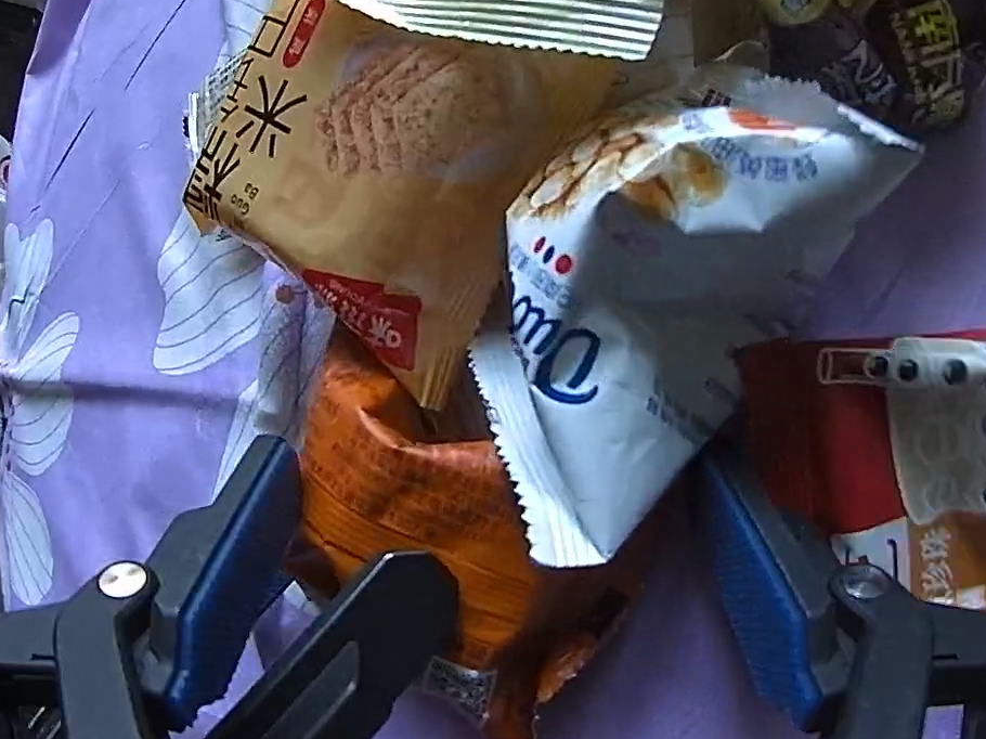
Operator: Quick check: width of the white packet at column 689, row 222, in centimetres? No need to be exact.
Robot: 4 centimetres
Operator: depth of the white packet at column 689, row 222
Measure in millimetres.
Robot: 82 millimetres
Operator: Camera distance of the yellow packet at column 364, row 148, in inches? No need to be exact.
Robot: 5 inches
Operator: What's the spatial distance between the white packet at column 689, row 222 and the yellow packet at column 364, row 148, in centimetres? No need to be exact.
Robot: 6 centimetres
